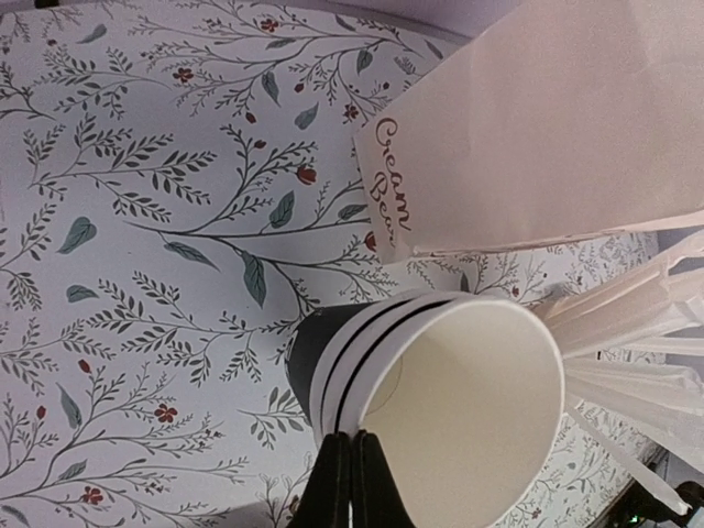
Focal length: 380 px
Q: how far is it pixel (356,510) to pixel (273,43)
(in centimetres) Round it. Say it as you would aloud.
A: thirty-three centimetres
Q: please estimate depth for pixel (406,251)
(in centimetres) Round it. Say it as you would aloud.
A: twenty-six centimetres
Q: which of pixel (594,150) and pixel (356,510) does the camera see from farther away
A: pixel (594,150)
